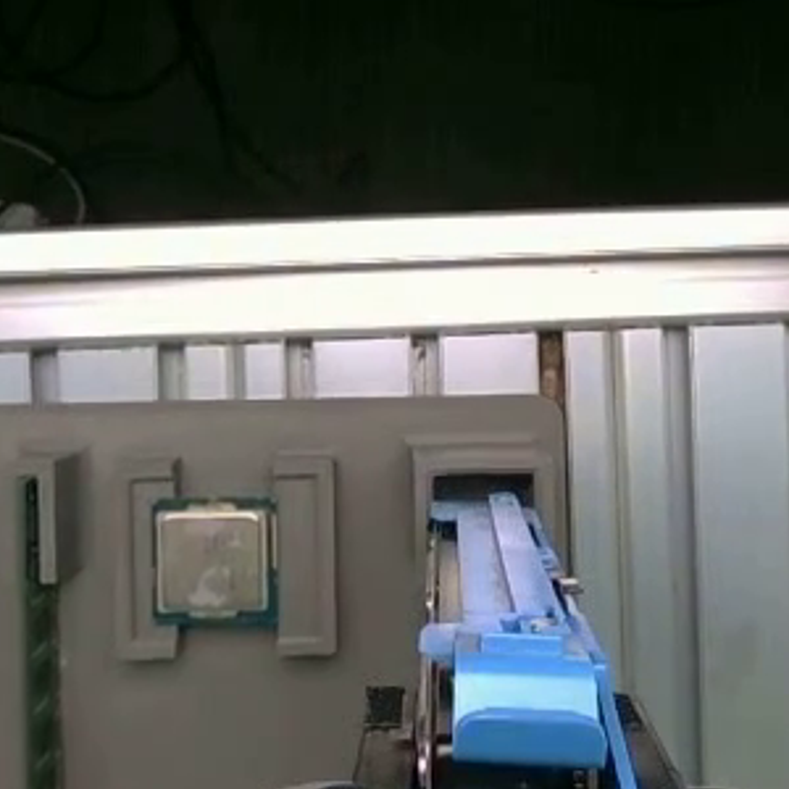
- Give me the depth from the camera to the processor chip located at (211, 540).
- 30.7 centimeters
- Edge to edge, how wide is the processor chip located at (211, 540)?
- 3.4 centimeters
